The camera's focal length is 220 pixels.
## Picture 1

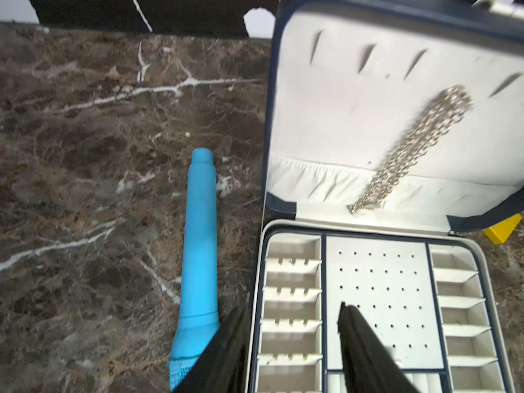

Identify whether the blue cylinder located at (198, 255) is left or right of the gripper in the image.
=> The answer is left.
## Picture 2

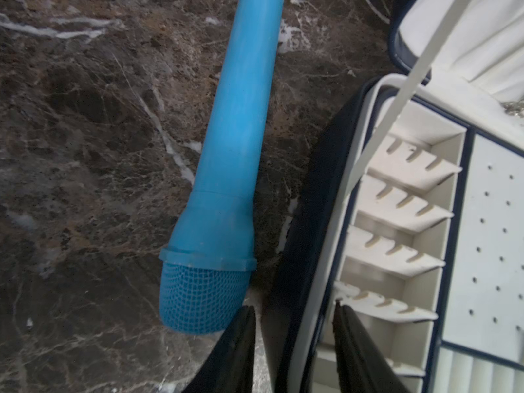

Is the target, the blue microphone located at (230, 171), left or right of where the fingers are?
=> Should be left.
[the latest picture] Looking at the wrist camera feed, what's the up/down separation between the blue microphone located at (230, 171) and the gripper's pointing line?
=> 4.3 centimeters up.
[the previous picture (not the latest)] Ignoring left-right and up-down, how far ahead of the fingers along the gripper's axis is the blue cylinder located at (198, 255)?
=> The blue cylinder located at (198, 255): 10.8 centimeters.
